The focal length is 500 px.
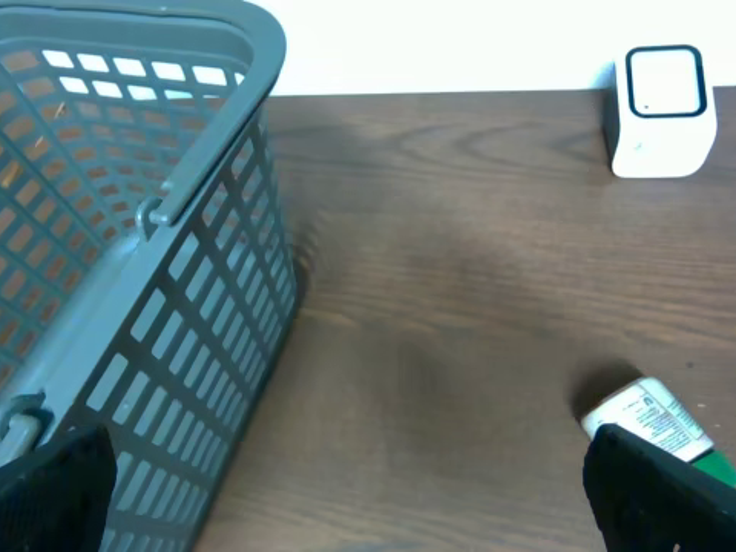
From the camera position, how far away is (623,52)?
528mm

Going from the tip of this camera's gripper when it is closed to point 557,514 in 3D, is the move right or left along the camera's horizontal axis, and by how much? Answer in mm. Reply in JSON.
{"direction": "right", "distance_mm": 149}

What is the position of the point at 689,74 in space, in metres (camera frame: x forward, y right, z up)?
(0.509, 0.322, 0.202)

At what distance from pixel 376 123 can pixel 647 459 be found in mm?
602

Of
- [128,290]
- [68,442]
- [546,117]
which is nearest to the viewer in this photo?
[68,442]

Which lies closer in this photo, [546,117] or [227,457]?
[227,457]

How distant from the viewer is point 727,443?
0.397 meters

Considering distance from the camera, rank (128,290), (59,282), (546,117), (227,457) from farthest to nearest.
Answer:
(546,117)
(59,282)
(227,457)
(128,290)

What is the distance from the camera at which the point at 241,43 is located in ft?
0.960

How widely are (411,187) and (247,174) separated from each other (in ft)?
1.001

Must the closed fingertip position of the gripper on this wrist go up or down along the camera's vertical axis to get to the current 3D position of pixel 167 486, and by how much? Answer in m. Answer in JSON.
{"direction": "down", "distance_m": 0.101}

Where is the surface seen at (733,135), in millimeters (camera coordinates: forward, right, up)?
(563, 403, 155)

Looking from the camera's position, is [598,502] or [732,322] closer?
[598,502]

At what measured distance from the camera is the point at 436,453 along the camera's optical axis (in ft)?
1.366

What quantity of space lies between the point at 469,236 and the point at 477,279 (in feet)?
0.174

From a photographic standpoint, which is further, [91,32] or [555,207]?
[555,207]

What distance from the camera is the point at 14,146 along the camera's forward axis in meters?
0.399

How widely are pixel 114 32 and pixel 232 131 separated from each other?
16.7 cm

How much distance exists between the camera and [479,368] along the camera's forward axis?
1.482ft

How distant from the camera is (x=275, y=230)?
366 millimetres

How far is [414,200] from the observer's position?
1.853 ft

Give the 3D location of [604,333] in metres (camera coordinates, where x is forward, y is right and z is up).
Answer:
(0.456, 0.213, -0.052)

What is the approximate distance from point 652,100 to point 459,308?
0.944 ft

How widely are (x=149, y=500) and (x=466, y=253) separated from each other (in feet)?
1.184

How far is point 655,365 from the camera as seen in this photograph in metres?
0.436

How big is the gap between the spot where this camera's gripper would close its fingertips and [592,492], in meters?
0.049

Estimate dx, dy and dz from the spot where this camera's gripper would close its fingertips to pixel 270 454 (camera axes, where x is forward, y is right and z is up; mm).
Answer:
(333, -80, -121)
